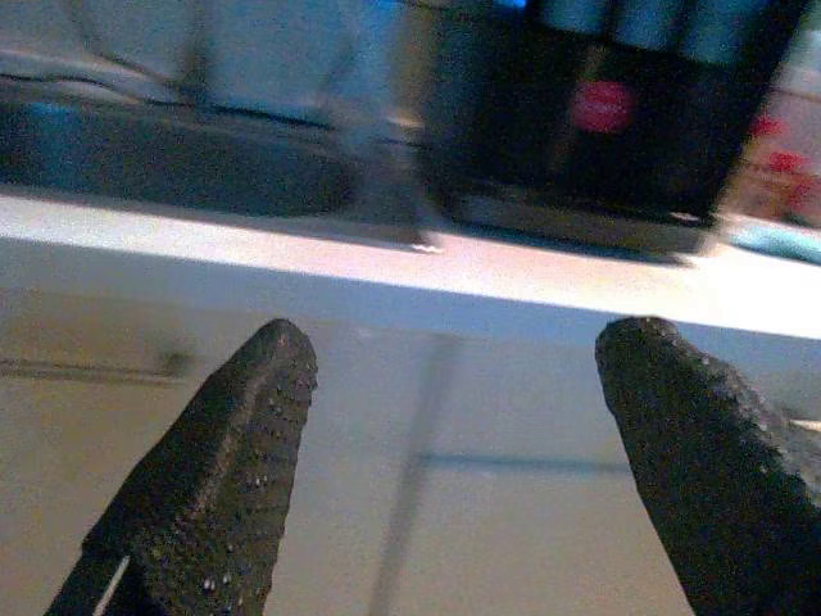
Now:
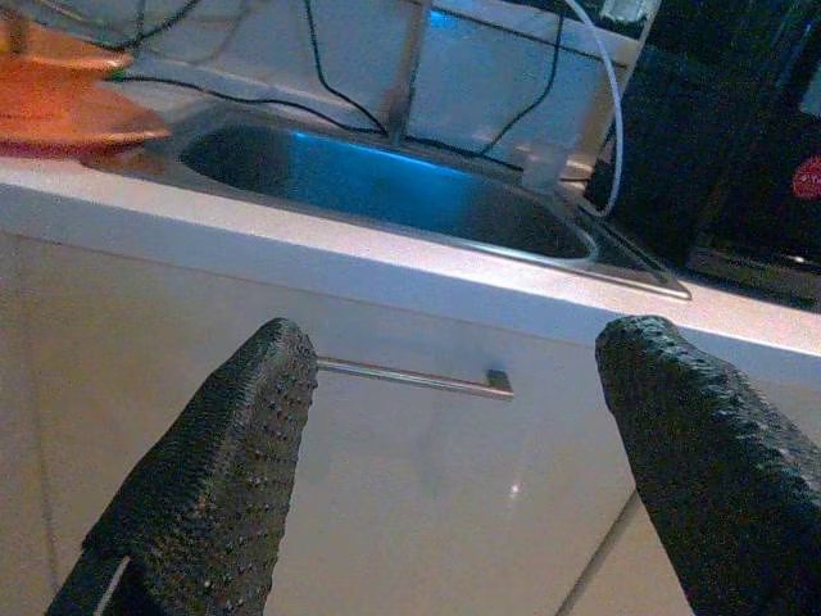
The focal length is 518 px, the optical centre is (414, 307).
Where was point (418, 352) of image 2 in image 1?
[40, 346]
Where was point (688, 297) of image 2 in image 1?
[433, 250]
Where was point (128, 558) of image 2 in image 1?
on the gripper
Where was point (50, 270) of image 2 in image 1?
out of view
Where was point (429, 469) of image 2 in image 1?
hidden
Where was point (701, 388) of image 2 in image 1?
on the gripper
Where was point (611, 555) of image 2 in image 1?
[411, 557]
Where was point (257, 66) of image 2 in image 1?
[39, 43]
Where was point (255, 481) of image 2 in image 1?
on the gripper
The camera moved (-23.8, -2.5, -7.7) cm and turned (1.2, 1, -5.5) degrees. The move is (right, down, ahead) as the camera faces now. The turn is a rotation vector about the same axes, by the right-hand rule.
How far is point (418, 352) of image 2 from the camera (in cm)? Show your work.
In image 1: (40, 346)
Lens distortion: small
With the camera's turn undone = (40, 346) rotated by (-1.2, -1, 5.5) degrees = (23, 320)
Parallax in x = 23 − 418 = -395 px
Pixels from centre = 23 − 414 = -391 px
Depth = (focal length × move right − pixels from centre × move ahead) / parallax = (518 × (-23.8) − (-391) × (-7.7)) / (-395) = (-12328.4 − 3010.7) / (-395) = -15339.1 / (-395) = 38.8 cm
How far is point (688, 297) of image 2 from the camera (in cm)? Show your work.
In image 1: (433, 250)
Lens distortion: small
With the camera's turn undone = (433, 250) rotated by (-1.2, -1, 5.5) degrees = (429, 263)
Parallax in x = 429 − 688 = -259 px
Pixels from centre = 429 − 414 = 15 px
Depth = (focal length × move right − pixels from centre × move ahead) / parallax = (518 × (-23.8) − 15 × (-7.7)) / (-259) = (-12328.4 − (-115.5)) / (-259) = -12212.9 / (-259) = 47.2 cm
